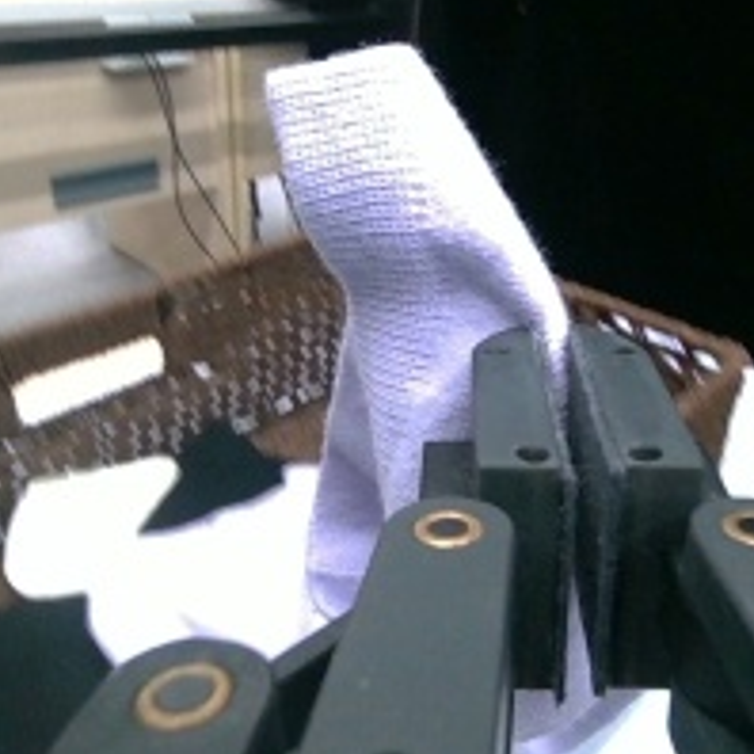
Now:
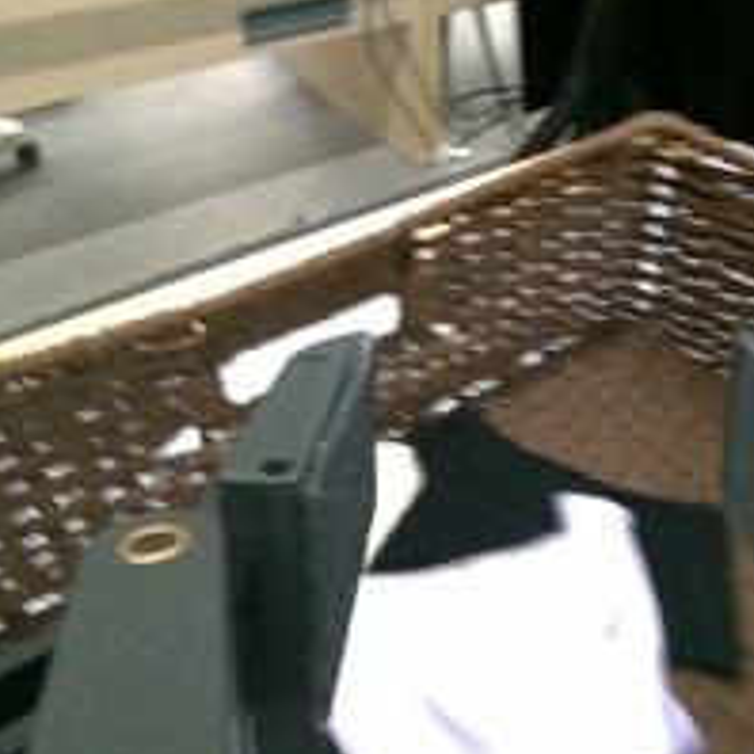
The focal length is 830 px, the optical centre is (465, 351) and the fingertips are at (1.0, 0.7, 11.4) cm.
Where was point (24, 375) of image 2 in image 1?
out of view
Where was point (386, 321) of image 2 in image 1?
[152, 361]
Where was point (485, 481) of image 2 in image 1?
[229, 468]
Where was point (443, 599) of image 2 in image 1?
[196, 543]
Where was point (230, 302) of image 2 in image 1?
[19, 334]
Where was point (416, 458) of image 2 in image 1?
[176, 462]
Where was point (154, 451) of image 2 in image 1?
out of view
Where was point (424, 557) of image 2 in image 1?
[179, 518]
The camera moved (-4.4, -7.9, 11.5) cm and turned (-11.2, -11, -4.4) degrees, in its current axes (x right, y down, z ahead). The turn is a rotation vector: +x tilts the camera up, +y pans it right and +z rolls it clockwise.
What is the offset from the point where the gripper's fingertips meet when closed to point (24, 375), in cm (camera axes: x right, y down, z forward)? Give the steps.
In image 1: out of view, so can't triangulate
Estimated depth ≈ 25.3 cm
Right of the camera ≈ -13.6 cm
Down from the camera ≈ 0.7 cm
Offset = (right, down, depth) − fingertips = (-13.6, 0.7, 25.3) − (1.0, 0.7, 11.4) = (-14.6, 0.0, 13.9) cm
Is that point where the fingertips would close? no
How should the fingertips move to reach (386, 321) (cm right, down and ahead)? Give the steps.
In image 1: (152, 361)
Lens distortion: small
With the camera's turn undone = (152, 361) rotated by (11.2, 11, 4.4) degrees = (326, 183)
Parallax in y = 183 − 321 = -138 px
Pixels from centre = 183 − 351 = -168 px
Depth = (focal length × move down − pixels from centre × move ahead) ÷ parallax = (830 × (-7.9) − (-168) × 11.5) ÷ (-138) = (-6557 − (-1932)) ÷ (-138) = -4625 ÷ (-138) = 33.5 cm
Right of the camera = (x − centre x) × depth ÷ focal length = (386 − 465) × 33.5 ÷ 830 = -3.2 cm
Down from the camera = (y − centre y) × depth ÷ focal length = (321 − 351) × 33.5 ÷ 830 = -1.2 cm
Offset = (right, down, depth) − fingertips = (-3.2, -1.2, 33.5) − (1.0, 0.7, 11.4) = (-4.2, -1.9, 22.1) cm
Is that point where the fingertips would close? no
